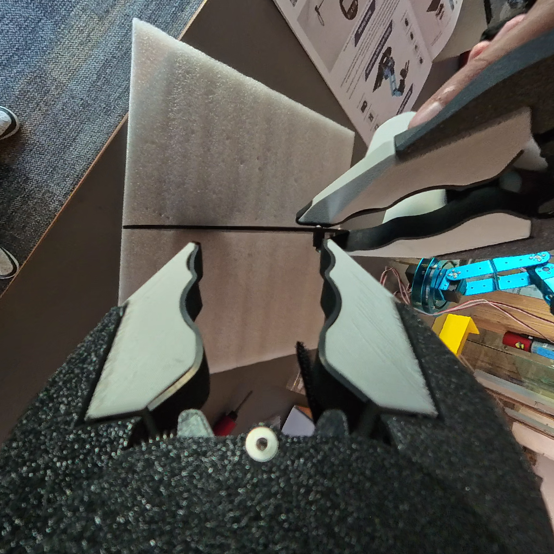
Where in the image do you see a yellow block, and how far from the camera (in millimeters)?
[454, 332], 1478 millimeters

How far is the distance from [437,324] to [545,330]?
4.079 ft

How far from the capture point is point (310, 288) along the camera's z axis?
38.5 cm

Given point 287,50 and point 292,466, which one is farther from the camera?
point 287,50

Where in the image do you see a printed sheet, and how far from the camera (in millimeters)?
[372,14], 352 millimeters

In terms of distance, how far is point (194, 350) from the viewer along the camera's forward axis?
75 millimetres

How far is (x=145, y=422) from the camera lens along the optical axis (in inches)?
2.40

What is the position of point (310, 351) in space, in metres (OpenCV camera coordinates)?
(0.048, 0.111, 0.417)

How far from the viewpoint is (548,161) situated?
11.2 centimetres

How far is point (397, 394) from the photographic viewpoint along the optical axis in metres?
0.07

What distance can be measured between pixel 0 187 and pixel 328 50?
1147 millimetres

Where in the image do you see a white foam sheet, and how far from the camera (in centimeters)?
[221, 141], 25.9 centimeters

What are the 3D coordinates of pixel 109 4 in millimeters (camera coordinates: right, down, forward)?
(-623, -1005, 952)

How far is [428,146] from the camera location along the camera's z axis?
0.349 ft

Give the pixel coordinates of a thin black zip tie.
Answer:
(221,227)

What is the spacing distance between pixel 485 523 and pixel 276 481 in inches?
1.31

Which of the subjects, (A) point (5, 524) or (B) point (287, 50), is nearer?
(A) point (5, 524)

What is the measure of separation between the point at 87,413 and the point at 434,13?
2.080 feet

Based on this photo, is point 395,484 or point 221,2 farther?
point 221,2

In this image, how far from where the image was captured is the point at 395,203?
13.1 cm

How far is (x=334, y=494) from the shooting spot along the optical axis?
0.153 feet
